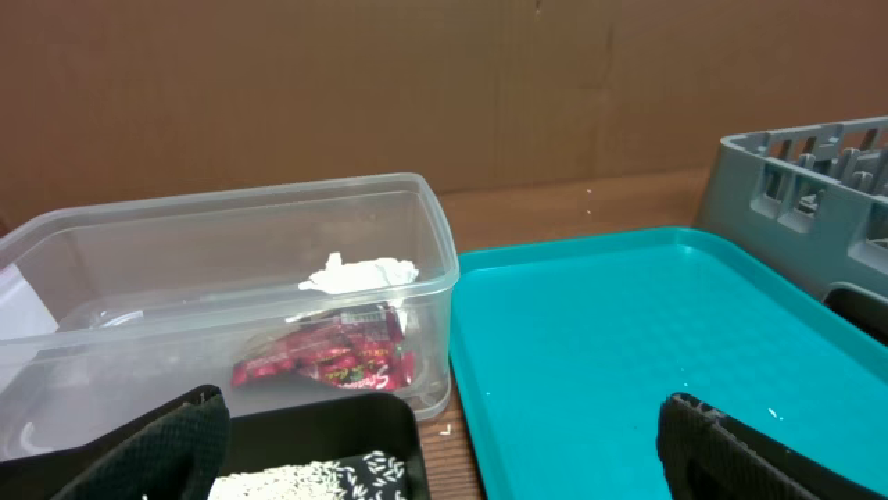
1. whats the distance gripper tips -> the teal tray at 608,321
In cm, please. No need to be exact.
31 cm
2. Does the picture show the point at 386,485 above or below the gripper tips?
below
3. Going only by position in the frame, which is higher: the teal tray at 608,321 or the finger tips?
the teal tray at 608,321
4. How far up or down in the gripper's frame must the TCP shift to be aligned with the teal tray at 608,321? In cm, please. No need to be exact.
down: 15 cm
